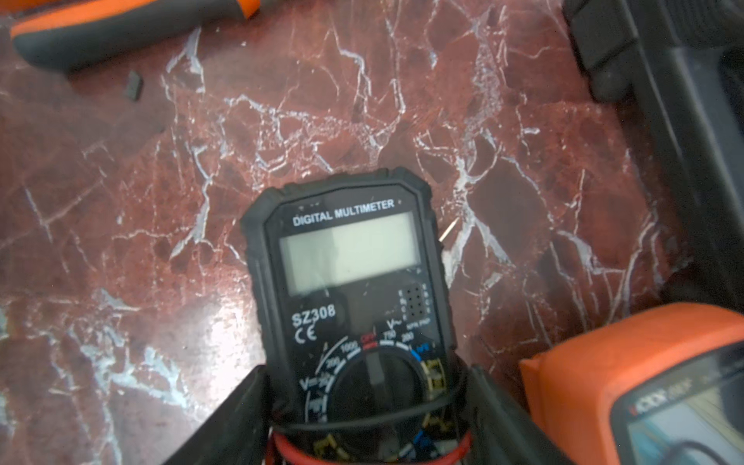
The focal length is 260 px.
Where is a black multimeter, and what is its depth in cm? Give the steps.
Location: (345, 249)
Opposite edges: (258, 312), (444, 281)
Size in pixels = √((444 − 258)² + (312 − 281)²) = 189 px
True size ≈ 6.2 cm
Depth = focal length × true size / size in pixels = 260 × 6.2 / 189 = 8.5 cm
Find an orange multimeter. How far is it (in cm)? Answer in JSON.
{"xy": [636, 391], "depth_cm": 8.3}
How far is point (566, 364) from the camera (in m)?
0.09
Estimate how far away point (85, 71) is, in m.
0.13
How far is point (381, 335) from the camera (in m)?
0.08
